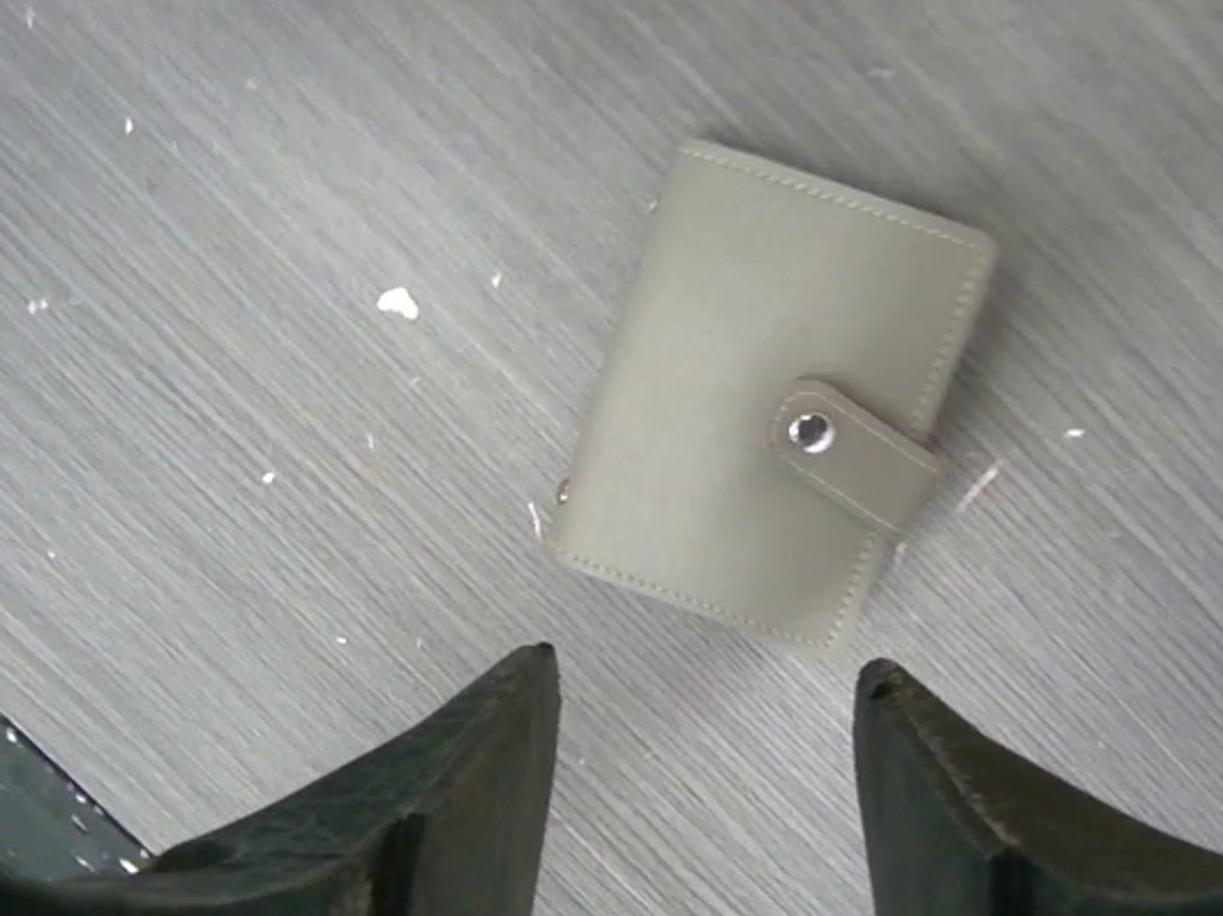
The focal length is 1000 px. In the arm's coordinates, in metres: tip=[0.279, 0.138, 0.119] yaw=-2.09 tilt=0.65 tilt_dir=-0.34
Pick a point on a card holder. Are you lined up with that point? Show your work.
Card holder: pixel (744, 494)
Spot straight below the gripper: (761, 543)
Offset right in the image ≈ -0.004 m
Offset up in the image ≈ 0.011 m
Image right, in the arm's axes = (cos(yaw), sin(yaw)) = (cos(-2.09), sin(-2.09)) = (-0.496, -0.868)
Image up, in the arm's axes = (-sin(yaw), cos(yaw)) = (0.868, -0.496)
Move = offset right × image right + offset up × image up = -0.004 × (-0.496, -0.868) + 0.011 × (0.868, -0.496) = (0.012, -0.002) m
New position = tip + move = (0.279, 0.138) + (0.012, -0.002) = (0.291, 0.136) m
Distance to move = √(0.012² + (-0.002)²) = 0.012 m
Lined up (within 0.02 m)? 0.012 < 0.02, so yes
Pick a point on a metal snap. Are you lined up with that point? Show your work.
Metal snap: pixel (811, 432)
Spot straight below the gripper: (761, 543)
Offset right in the image ≈ 0.012 m
Offset up in the image ≈ 0.026 m
Image right, in the arm's axes = (cos(yaw), sin(yaw)) = (cos(-2.09), sin(-2.09)) = (-0.496, -0.868)
Image up, in the arm's axes = (-sin(yaw), cos(yaw)) = (0.868, -0.496)
Move = offset right × image right + offset up × image up = 0.012 × (-0.496, -0.868) + 0.026 × (0.868, -0.496) = (0.017, -0.023) m
New position = tip + move = (0.279, 0.138) + (0.017, -0.023) = (0.296, 0.115) m
Distance to move = √(0.017² + (-0.023)²) = 0.029 m
Lined up (within 0.02 m)? 0.029 ≥ 0.02, so no
